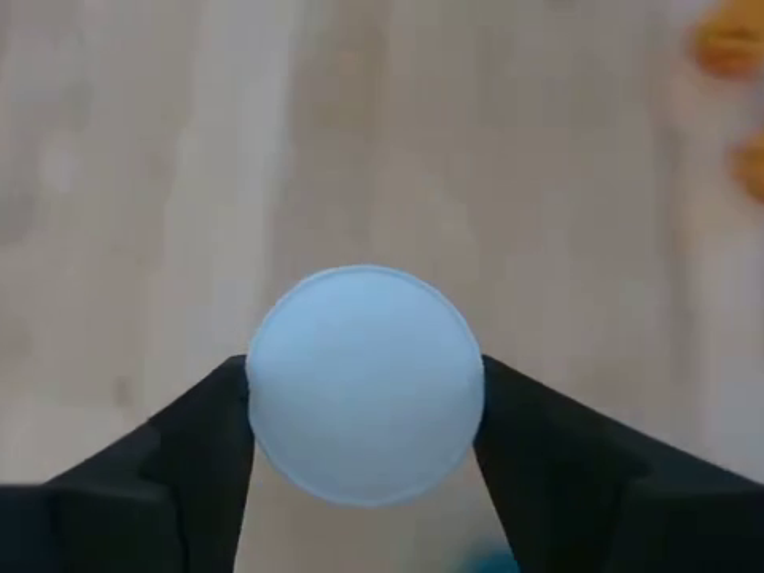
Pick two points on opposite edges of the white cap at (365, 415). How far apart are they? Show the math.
True size ~ 4.5 cm
Edges: (365, 265), (365, 506)
Size in the image = 506 - 265 = 241 px
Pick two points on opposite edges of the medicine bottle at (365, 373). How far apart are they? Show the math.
True size ~ 4.5 cm
Edges: (365, 265), (365, 506)
Size in the image = 506 - 265 = 241 px
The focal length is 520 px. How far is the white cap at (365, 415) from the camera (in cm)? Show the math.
Depth = focal length * true size / size in the image = 520 * 4.5 / 241 = 9.7 cm
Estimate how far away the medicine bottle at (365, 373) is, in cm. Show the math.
Depth = focal length * true size / size in the image = 520 * 4.5 / 241 = 9.7 cm
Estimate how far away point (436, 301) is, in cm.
9.7
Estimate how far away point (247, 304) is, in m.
0.222
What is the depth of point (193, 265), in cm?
22.5
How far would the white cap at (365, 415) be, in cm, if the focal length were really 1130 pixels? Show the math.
Depth = focal length * true size / size in the image = 1130 * 4.5 / 241 = 21.1 cm
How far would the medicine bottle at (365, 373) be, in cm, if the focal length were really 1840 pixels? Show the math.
Depth = focal length * true size / size in the image = 1840 * 4.5 / 241 = 34.4 cm
